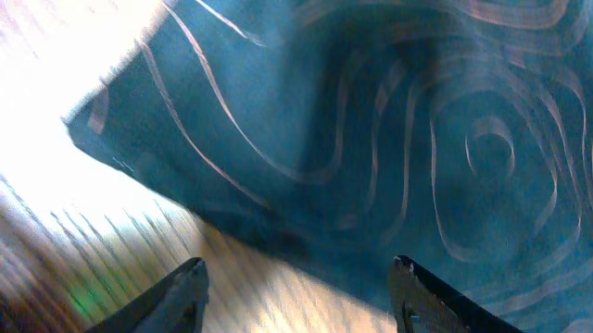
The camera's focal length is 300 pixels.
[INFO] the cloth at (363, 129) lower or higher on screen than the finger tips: higher
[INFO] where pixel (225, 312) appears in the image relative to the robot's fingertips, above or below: below
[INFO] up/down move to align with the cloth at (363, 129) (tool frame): 0.032 metres up
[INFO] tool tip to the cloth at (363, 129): 0.064 metres
